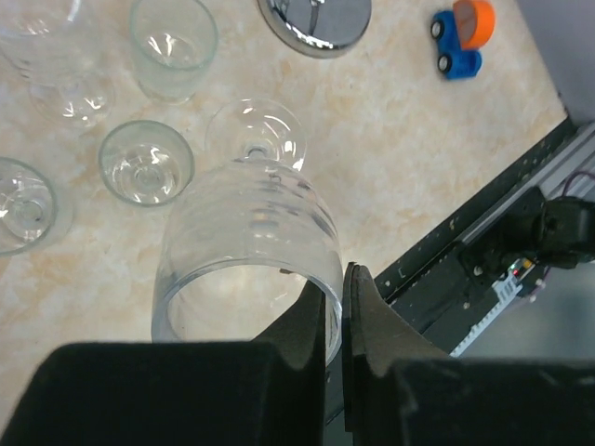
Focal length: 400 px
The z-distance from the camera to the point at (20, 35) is 24 centimeters.
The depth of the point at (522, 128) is 61 centimeters.
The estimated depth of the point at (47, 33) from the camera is 24 centimeters.
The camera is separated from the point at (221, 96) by 45 centimeters.
